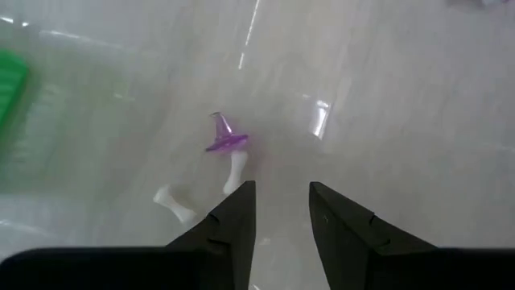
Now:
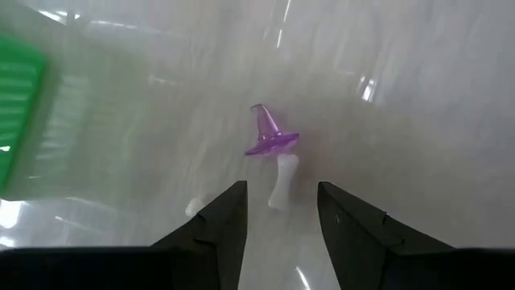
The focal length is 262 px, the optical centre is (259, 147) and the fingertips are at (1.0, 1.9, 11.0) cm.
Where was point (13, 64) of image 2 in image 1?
[0, 70]
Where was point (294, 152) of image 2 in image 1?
[244, 149]
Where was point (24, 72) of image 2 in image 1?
[7, 78]
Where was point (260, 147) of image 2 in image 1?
[217, 145]
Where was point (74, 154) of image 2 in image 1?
[49, 153]
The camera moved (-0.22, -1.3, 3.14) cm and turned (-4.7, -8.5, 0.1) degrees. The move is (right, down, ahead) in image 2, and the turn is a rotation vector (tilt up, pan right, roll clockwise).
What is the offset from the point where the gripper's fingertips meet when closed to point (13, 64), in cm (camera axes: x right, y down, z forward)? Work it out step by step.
Same point in image 1: (0, 70)
Lens distortion: small
With the camera's turn undone = (0, 70) rotated by (4.7, 8.5, -0.1) degrees = (62, 57)
Parallax in x = 62 − 13 = 49 px
Pixels from centre = 62 − 259 = -197 px
Depth = (focal length × move right − pixels from centre × move ahead) ÷ parallax = (262 × (-0.22) − (-197) × 3.14) ÷ 49 = (-57.64 − (-618.58)) ÷ 49 = 560.94 ÷ 49 = 11.4 cm
Right of the camera ≈ -10.9 cm
Down from the camera ≈ -3.7 cm
From the fingertips = (right, down, depth) − fingertips = (-10.9, -3.7, 11.4) − (1.0, 1.9, 11.0) = (-11.9, -5.6, 0.4) cm
Would closing now pinch that exact spot? no
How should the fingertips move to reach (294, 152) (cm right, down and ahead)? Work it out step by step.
Same point in image 1: (244, 149)
Lens distortion: small
With the camera's turn undone = (244, 149) rotated by (4.7, 8.5, -0.1) degrees = (283, 127)
Parallax in y = 127 − 152 = -25 px
Pixels from centre = 127 − 147 = -20 px
Depth = (focal length × move down − pixels from centre × move ahead) ÷ parallax = (262 × (-1.3) − (-20) × 3.14) ÷ (-25) = (-340.6 − (-62.8)) ÷ (-25) = -277.8 ÷ (-25) = 11.1 cm
Right of the camera = (x − centre x) × depth ÷ focal length = (294 − 259) × 11.1 ÷ 262 = 1.5 cm
Down from the camera = (y − centre y) × depth ÷ focal length = (152 − 147) × 11.1 ÷ 262 = 0.2 cm
From the fingertips = (right, down, depth) − fingertips = (1.5, 0.2, 11.1) − (1.0, 1.9, 11.0) = (0.5, -1.7, 0.1) cm
Would closing now pinch that exact spot? maybe
